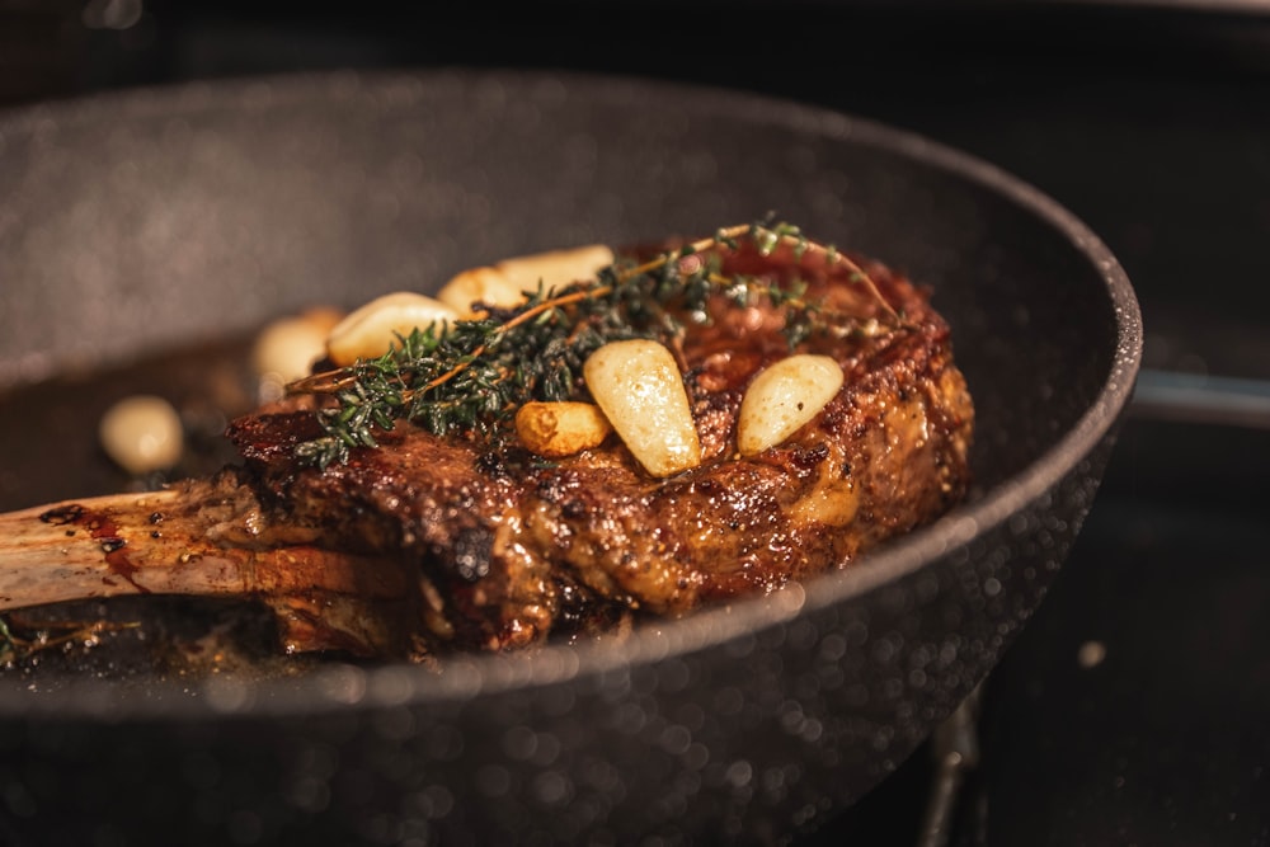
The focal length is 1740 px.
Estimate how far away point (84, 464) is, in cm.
50.6
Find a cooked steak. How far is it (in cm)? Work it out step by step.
Location: (641, 522)
Edges: (276, 517), (972, 410)
Size in pixels = sqrt((972 - 276)^2 + (517 - 410)^2) = 704 px
Actual size: about 14.9 cm
Distance = focal length * actual size / size in pixels = 1740 * 14.9 / 704 = 36.8 cm
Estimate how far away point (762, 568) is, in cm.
36.9
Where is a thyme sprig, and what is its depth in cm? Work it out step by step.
Location: (551, 344)
Edges: (297, 446), (846, 258)
Size in pixels = sqrt((846 - 297)^2 + (446 - 258)^2) = 580 px
Actual size: about 13.0 cm
Distance = focal length * actual size / size in pixels = 1740 * 13.0 / 580 = 39.0 cm
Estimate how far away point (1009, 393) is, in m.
0.460
